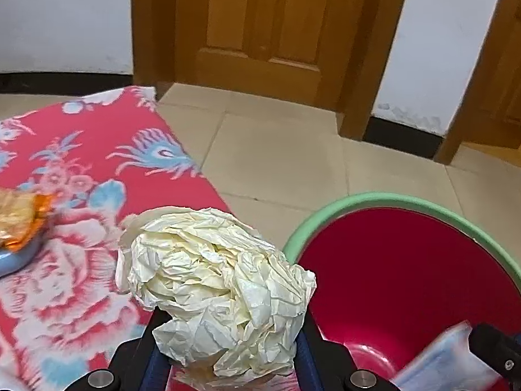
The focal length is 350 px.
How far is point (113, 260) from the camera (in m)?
0.206
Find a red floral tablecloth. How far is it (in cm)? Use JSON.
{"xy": [64, 305], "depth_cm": 18.0}
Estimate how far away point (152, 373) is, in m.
0.081
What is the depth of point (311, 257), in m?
0.291
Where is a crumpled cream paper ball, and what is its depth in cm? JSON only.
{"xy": [216, 288], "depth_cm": 9.1}
